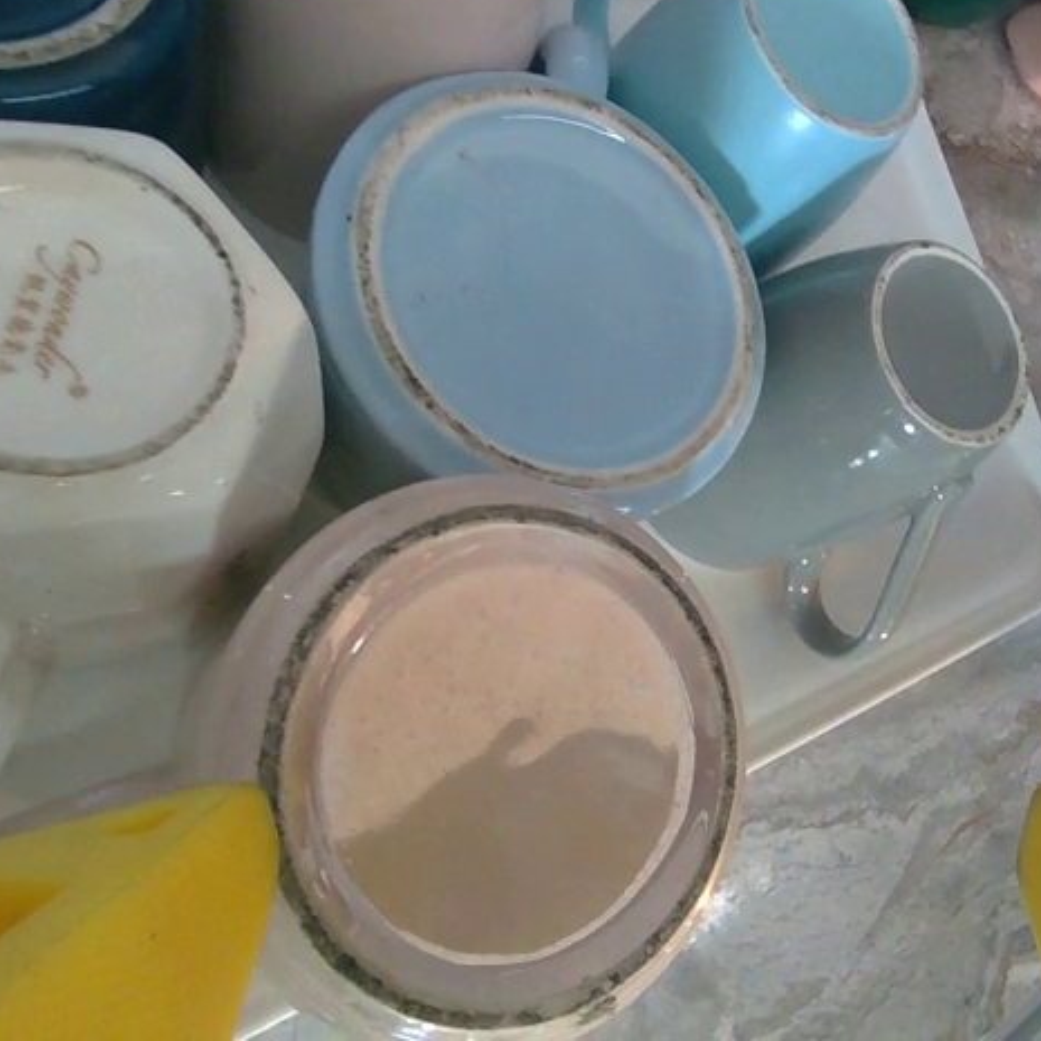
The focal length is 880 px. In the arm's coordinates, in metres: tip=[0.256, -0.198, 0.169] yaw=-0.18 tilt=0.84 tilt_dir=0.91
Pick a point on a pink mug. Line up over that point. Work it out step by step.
Pink mug: pixel (495, 751)
Where the gripper would land: (527, 814)
Gap right in the picture: about -0.006 m
Gap up in the picture: about 0.009 m
Picture right, in the arm's axes = (cos(yaw), sin(yaw)) = (cos(-0.18), sin(-0.18)) = (0.984, -0.179)
Picture up, in the arm's axes = (-sin(yaw), cos(yaw)) = (0.179, 0.984)
Move = gap right * picture right + gap up * picture up = -0.006 * (0.984, -0.179) + 0.009 * (0.179, 0.984) = (-0.004, 0.010) m
Goal = tip + move = (0.256, -0.198) + (-0.004, 0.010) = (0.252, -0.188) m
Distance to move = sqrt((-0.004)^2 + 0.010^2) = 0.011 m
Lined up already (within 0.02 m)? 0.011 < 0.02, so yes
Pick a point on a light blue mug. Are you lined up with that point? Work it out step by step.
Light blue mug: pixel (536, 280)
Where the gripper would land: (527, 814)
Gap right in the picture: about 0.009 m
Gap up in the picture: about 0.102 m
Picture right, in the arm's axes = (cos(yaw), sin(yaw)) = (cos(-0.18), sin(-0.18)) = (0.984, -0.179)
Picture up, in the arm's axes = (-sin(yaw), cos(yaw)) = (0.179, 0.984)
Move = gap right * picture right + gap up * picture up = 0.009 * (0.984, -0.179) + 0.102 * (0.179, 0.984) = (0.027, 0.099) m
Goal = tip + move = (0.256, -0.198) + (0.027, 0.099) = (0.283, -0.099) m
Distance to move = sqrt(0.027^2 + 0.099^2) = 0.103 m
Lined up (within 0.02 m)? 0.103 >= 0.02, so no
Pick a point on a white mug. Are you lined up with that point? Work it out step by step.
White mug: pixel (77, 325)
Where the gripper would land: (527, 814)
Gap right in the picture: about -0.065 m
Gap up in the picture: about 0.063 m
Picture right, in the arm's axes = (cos(yaw), sin(yaw)) = (cos(-0.18), sin(-0.18)) = (0.984, -0.179)
Picture up, in the arm's axes = (-sin(yaw), cos(yaw)) = (0.179, 0.984)
Move = gap right * picture right + gap up * picture up = -0.065 * (0.984, -0.179) + 0.063 * (0.179, 0.984) = (-0.053, 0.074) m
Goal = tip + move = (0.256, -0.198) + (-0.053, 0.074) = (0.203, -0.124) m
Distance to move = sqrt((-0.053)^2 + 0.074^2) = 0.091 m
Lined up (within 0.02 m)? 0.091 >= 0.02, so no
